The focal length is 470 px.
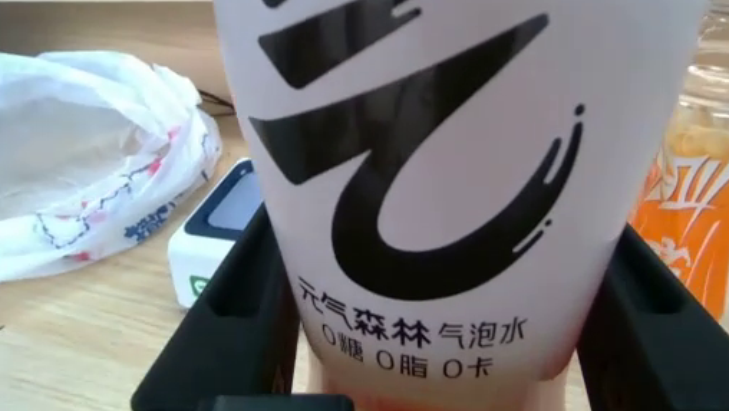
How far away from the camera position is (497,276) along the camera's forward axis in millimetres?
68

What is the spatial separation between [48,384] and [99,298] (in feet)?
0.25

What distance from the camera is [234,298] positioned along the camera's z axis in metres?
0.09

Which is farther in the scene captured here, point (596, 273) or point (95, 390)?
point (95, 390)

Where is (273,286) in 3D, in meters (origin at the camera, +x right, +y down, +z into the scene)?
(-0.017, 0.015, 0.088)

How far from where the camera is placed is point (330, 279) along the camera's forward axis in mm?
76

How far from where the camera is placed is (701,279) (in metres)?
0.24

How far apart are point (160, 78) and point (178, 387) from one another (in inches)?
21.41

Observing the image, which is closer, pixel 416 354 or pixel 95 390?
pixel 416 354

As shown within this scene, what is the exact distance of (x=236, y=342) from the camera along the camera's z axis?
0.08m

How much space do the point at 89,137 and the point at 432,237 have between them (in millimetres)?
620

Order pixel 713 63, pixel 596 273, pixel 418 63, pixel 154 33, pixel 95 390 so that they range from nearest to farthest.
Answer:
pixel 418 63 → pixel 596 273 → pixel 713 63 → pixel 95 390 → pixel 154 33

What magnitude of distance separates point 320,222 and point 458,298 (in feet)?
0.08

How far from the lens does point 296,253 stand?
0.08 m

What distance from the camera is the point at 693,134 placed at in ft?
0.71

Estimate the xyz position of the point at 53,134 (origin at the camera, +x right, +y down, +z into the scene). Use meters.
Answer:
(-0.357, -0.082, 0.558)

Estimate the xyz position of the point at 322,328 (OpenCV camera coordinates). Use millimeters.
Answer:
(-7, 22, 85)

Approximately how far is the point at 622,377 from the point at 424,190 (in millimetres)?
51

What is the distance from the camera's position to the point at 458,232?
6.4 centimetres

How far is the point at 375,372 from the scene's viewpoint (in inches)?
3.27

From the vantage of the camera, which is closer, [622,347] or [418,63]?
[418,63]

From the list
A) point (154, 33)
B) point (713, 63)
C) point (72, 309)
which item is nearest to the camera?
point (713, 63)
